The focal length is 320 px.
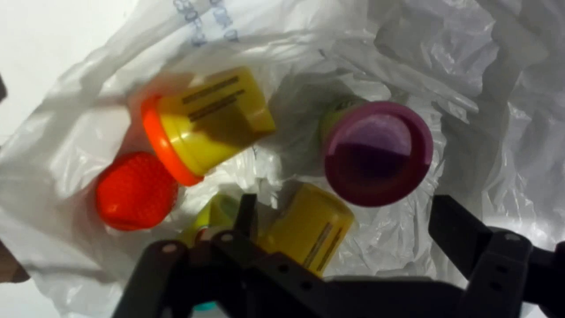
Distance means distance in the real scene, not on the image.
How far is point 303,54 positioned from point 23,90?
0.536ft

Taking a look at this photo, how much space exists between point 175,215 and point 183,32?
124 mm

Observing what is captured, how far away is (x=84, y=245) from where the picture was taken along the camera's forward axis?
14.9 cm

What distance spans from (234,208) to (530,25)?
17.4 centimetres

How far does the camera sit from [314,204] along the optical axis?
0.620 feet

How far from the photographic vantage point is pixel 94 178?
151 mm

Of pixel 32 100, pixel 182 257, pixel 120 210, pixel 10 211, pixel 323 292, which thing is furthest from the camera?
pixel 32 100

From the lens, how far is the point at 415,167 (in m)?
0.15

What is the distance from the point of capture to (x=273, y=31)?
148mm

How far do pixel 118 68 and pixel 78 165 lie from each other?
0.156 feet

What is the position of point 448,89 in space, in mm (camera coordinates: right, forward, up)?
(88, 172, 38)

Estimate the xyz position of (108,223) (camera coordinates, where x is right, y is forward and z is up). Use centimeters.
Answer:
(-9.1, 16.8, -3.2)

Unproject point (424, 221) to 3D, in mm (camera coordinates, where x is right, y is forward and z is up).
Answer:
(101, 231, -43)

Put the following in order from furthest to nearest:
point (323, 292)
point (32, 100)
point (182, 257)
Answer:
point (32, 100), point (182, 257), point (323, 292)

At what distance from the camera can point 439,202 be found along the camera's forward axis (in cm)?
15.0

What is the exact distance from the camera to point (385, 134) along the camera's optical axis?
151 millimetres

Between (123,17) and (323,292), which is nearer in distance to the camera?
(323,292)

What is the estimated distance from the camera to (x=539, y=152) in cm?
17.3

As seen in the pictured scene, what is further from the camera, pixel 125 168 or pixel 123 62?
pixel 125 168

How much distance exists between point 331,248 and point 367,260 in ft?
0.22

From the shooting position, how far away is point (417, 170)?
0.15 meters

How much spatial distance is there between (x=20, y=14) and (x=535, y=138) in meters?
0.28

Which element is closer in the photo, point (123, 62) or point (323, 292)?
point (323, 292)
